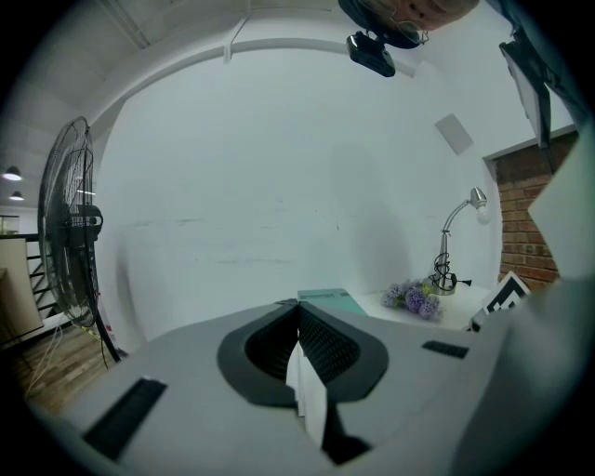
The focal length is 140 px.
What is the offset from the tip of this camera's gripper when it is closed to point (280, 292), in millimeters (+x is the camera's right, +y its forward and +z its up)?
(-68, 350, -138)

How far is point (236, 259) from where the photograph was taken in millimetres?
451

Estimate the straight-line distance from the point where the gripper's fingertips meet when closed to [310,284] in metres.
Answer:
0.374

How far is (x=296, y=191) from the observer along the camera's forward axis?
0.456 m

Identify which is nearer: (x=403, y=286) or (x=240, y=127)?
(x=403, y=286)

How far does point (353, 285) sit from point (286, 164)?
49.2 cm

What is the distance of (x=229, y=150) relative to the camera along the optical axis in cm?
44.0

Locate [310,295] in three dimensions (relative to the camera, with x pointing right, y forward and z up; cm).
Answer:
(4.1, 42.5, -18.7)

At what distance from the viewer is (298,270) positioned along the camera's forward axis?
18.19 inches

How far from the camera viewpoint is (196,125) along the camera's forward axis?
0.427m

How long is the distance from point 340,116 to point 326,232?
0.482 metres

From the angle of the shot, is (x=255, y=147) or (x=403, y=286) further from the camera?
(x=255, y=147)

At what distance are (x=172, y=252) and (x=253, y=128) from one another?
568mm

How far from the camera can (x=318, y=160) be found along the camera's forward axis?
457 mm

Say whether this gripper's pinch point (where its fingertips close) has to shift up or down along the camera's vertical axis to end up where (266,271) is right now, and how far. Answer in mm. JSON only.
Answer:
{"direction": "down", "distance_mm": 66}

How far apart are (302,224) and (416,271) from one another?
1.721ft

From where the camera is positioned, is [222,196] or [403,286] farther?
[222,196]

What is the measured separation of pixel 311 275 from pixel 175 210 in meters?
0.569

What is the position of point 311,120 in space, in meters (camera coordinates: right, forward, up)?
(0.054, 0.451, 0.449)

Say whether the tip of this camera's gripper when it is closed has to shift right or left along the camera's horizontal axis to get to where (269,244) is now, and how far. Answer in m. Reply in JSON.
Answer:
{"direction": "left", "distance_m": 0.103}

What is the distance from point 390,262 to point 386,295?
6.00 inches

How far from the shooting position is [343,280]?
47.1cm

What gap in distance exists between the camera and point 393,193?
18.67 inches

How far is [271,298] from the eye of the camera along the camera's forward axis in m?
0.457

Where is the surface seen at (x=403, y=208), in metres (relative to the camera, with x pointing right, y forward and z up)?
(0.417, 0.478, 0.111)
